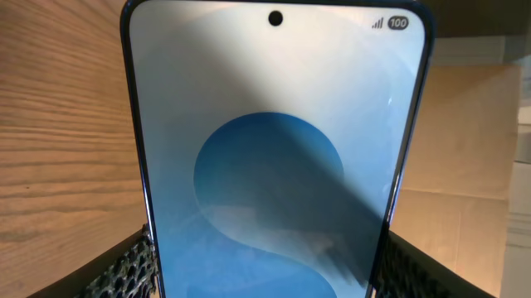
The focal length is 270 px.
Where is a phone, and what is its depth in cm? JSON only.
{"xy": [275, 83], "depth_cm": 7.0}
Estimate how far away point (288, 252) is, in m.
0.088
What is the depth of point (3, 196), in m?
0.202
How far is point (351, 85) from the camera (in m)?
0.069
